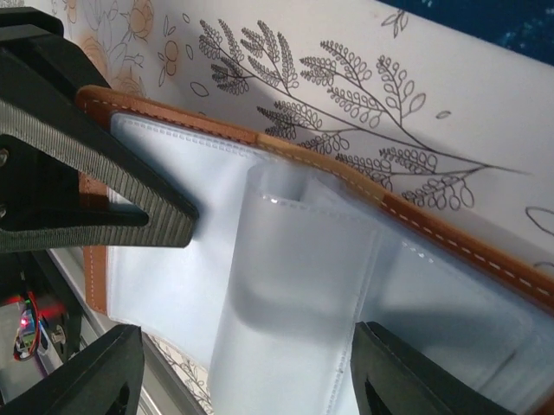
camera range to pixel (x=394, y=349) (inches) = 3.0
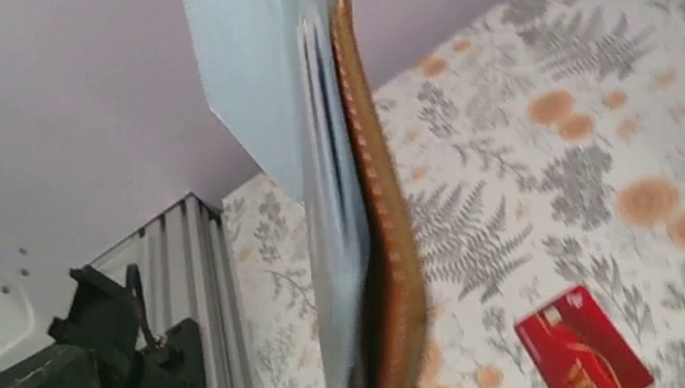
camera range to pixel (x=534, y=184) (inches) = 20.0
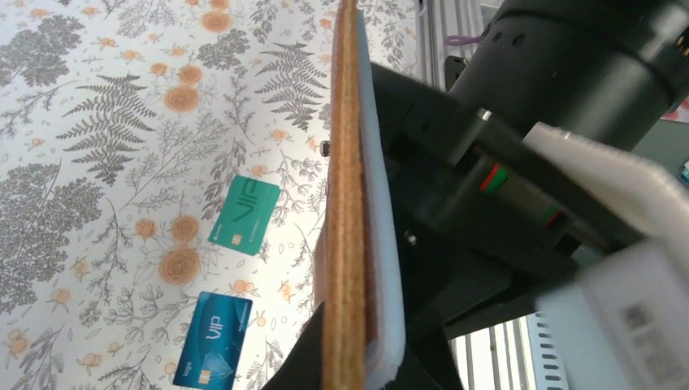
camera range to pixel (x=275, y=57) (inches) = 19.7
